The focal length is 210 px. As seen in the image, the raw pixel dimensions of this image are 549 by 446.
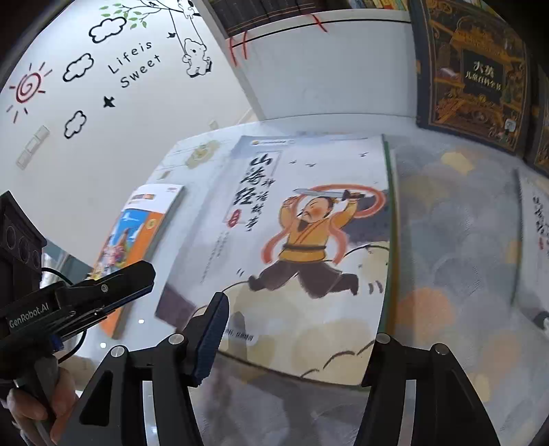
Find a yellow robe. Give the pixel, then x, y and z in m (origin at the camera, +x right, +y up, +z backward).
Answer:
[308,240], at (0.020, 0.002, -0.133)

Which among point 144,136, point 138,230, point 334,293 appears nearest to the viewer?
point 334,293

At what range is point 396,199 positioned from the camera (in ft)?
0.599

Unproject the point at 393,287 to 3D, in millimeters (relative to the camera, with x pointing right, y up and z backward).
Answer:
(91, -34, -145)

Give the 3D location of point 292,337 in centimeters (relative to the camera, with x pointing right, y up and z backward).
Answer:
(0.8, -5.0, -10.5)

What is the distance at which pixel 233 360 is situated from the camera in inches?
6.18

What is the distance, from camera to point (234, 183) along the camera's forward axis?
19.0cm

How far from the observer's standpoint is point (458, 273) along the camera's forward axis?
0.419 feet

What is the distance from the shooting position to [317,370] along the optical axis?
0.089 m

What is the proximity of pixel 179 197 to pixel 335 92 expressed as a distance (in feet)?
0.987

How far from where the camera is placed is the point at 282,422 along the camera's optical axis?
0.120 meters

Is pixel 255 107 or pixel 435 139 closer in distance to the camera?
pixel 435 139

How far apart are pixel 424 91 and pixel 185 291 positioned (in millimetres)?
355

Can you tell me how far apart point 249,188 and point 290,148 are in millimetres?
61

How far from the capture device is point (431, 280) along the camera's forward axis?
5.33 inches

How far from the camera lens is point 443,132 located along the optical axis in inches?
8.10

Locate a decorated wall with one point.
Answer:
(102,85)

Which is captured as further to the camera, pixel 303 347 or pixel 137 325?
pixel 137 325

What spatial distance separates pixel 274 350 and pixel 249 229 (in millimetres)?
88
